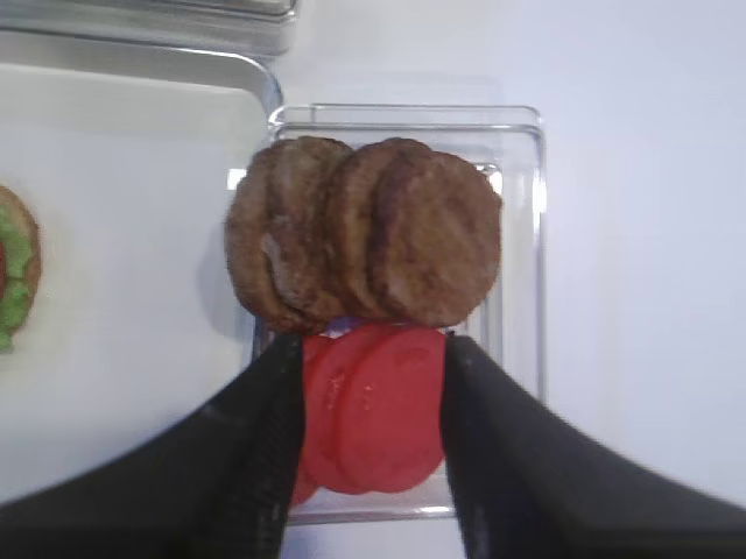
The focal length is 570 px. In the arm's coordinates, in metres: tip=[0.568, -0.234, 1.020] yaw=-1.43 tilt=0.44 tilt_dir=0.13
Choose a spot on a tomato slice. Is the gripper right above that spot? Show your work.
Tomato slice: pixel (389, 448)
Going straight down, the gripper lands at: (371, 334)
Error right in the image ≈ 0.010 m
Error up in the image ≈ -0.056 m
Image right, in the arm's axes = (cos(yaw), sin(yaw)) = (cos(-1.43), sin(-1.43)) = (0.140, -0.990)
Image up, in the arm's axes = (-sin(yaw), cos(yaw)) = (0.990, 0.140)
Move = error right × image right + error up × image up = 0.010 × (0.140, -0.990) + (-0.056) × (0.990, 0.140) = (-0.054, -0.018) m
Goal = tip + move = (0.568, -0.234) + (-0.054, -0.018) = (0.514, -0.252) m
Distance to move = √((-0.054)² + (-0.018)²) = 0.057 m
Lined up (within 0.02 m)? 0.057 ≥ 0.02, so no
